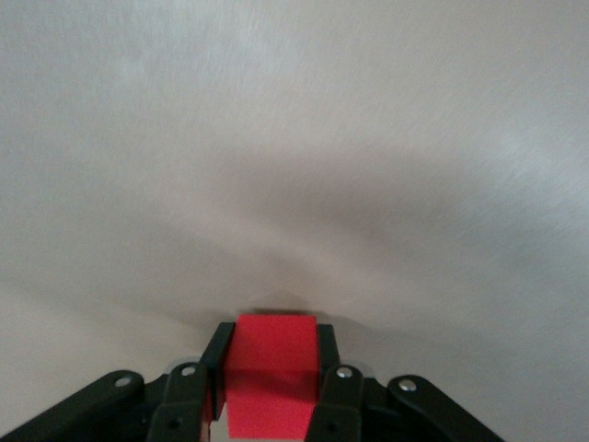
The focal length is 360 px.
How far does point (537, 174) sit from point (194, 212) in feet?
0.461

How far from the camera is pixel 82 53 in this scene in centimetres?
14.0

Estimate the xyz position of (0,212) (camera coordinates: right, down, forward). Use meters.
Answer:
(-0.138, -0.006, 0.165)

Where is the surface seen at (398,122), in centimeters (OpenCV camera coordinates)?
(3.9, -4.0, 13.7)

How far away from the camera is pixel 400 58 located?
0.131m

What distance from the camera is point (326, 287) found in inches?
6.28

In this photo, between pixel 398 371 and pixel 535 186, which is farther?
pixel 398 371

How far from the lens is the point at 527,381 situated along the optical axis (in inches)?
6.36

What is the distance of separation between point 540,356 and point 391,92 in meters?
0.133

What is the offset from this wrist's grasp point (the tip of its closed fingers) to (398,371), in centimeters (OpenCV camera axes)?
(5.8, 0.7, 0.3)

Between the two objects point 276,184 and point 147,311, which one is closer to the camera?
point 276,184

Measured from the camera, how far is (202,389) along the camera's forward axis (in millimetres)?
108

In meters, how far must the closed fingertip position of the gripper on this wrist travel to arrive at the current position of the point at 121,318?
0.078

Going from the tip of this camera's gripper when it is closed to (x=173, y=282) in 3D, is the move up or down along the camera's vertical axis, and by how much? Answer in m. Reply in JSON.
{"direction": "up", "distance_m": 0.036}

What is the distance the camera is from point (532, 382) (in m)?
0.162

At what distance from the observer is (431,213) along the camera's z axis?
0.478 ft

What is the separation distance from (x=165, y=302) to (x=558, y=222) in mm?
174

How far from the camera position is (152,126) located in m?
0.146

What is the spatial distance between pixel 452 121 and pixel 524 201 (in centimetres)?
4.4

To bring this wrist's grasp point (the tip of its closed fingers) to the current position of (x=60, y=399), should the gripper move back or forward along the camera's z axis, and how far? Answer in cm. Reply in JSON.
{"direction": "forward", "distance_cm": 3.0}

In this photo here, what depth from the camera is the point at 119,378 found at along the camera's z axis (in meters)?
0.109

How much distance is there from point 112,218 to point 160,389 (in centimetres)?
8.2

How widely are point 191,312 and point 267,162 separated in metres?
0.081

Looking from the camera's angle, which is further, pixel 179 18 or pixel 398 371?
pixel 398 371

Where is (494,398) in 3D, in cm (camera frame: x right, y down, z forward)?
(9.3, 8.1, 16.6)
